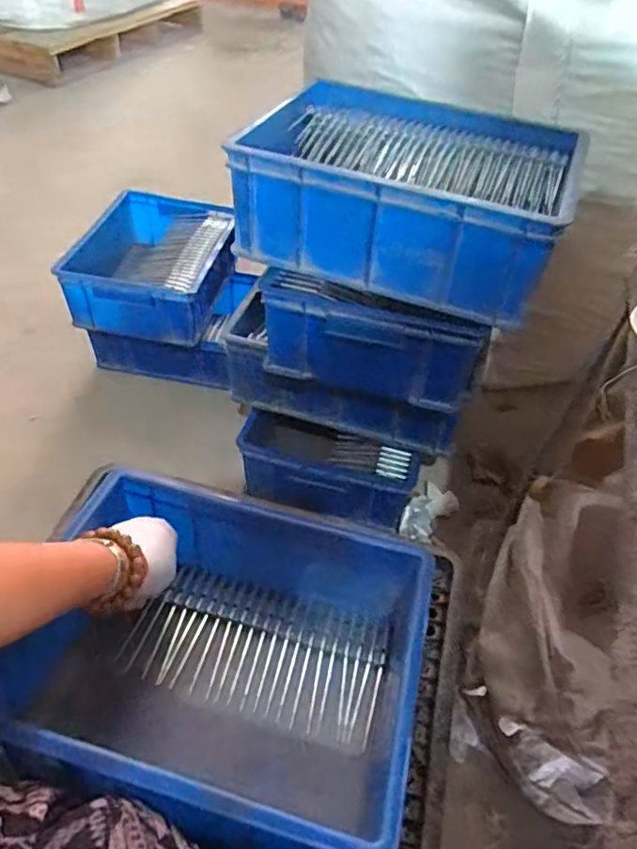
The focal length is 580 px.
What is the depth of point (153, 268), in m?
1.129
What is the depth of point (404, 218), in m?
0.707
